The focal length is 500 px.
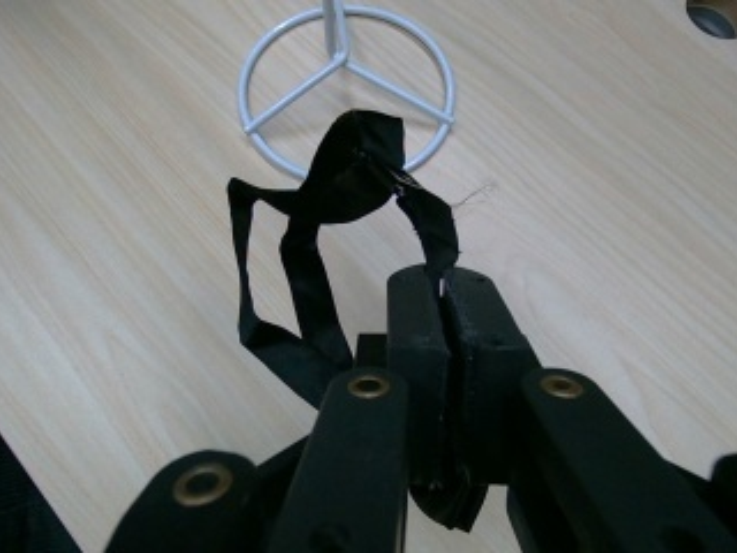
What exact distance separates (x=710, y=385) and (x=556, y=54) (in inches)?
9.10

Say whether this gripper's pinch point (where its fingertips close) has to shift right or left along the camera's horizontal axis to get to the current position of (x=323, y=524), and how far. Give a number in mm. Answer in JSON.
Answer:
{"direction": "left", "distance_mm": 18}

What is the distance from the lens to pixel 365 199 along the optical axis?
14.7 cm

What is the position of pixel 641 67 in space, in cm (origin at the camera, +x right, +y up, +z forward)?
(18.7, 14.3, 33.3)

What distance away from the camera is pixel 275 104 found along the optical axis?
0.968ft

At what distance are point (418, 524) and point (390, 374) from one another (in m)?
0.193

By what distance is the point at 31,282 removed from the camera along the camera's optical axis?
0.276 meters

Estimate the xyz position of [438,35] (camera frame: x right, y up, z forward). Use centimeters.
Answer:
(4.8, 16.4, 33.8)

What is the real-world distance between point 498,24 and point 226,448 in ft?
1.045

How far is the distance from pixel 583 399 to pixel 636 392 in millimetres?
230

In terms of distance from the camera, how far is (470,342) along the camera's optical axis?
79mm

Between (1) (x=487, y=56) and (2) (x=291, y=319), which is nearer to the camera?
(2) (x=291, y=319)

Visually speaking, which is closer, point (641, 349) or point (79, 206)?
point (641, 349)

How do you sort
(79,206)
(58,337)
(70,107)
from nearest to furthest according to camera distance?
(58,337), (79,206), (70,107)

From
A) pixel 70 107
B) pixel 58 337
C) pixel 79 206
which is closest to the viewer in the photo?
pixel 58 337

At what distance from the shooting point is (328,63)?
31.7cm

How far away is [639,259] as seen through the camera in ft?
0.947

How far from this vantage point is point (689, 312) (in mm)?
279

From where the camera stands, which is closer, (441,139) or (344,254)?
(344,254)

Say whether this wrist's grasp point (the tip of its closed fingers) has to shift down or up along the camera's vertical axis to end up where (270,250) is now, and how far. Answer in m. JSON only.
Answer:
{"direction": "up", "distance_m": 0.021}

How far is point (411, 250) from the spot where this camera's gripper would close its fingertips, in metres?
0.176

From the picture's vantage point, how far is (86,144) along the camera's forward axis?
1.001ft

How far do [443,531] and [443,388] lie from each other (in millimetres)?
191

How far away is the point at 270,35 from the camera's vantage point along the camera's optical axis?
32.9cm

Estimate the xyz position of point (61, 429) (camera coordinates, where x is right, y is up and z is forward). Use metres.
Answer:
(-0.149, -0.075, 0.249)

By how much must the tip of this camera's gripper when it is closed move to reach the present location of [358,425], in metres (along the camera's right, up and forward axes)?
(-0.015, -0.013, -0.047)

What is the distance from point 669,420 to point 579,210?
0.127 metres
